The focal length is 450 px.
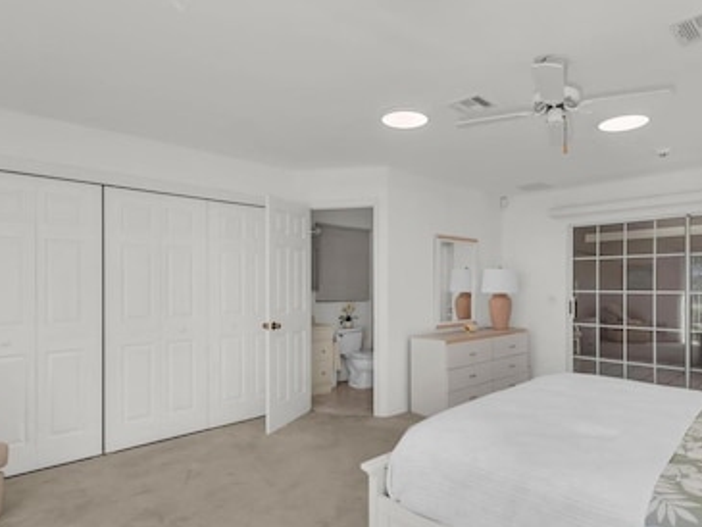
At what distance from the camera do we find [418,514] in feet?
5.39

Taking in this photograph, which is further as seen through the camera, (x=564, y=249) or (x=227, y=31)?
(x=564, y=249)

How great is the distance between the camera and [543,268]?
17.5 feet

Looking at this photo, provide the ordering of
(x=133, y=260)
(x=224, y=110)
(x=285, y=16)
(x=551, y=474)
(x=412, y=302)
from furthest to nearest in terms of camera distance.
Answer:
1. (x=412, y=302)
2. (x=133, y=260)
3. (x=224, y=110)
4. (x=285, y=16)
5. (x=551, y=474)

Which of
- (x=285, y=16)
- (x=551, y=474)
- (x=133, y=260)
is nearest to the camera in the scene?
(x=551, y=474)

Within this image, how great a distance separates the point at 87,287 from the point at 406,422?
113 inches

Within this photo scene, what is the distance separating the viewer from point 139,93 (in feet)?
9.71

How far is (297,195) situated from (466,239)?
2002 millimetres

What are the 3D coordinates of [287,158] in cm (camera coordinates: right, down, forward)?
(-54, -96, 431)

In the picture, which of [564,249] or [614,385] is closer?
[614,385]

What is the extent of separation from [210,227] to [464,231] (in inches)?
109

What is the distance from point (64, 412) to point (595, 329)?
17.2ft

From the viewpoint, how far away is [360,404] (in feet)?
15.8

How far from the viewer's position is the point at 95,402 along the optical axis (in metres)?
3.65

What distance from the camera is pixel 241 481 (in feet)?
9.99

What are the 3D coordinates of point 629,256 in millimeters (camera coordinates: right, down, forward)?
(3251, -75, 4802)

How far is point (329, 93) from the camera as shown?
2.78 m

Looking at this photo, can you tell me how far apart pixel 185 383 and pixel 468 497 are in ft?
10.4

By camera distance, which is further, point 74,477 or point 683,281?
point 683,281

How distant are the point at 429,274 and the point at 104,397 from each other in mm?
3111

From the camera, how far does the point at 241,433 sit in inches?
159

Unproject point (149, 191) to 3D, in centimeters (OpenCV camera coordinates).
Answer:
(-160, -58, 394)

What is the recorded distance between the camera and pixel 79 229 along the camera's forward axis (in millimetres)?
3648
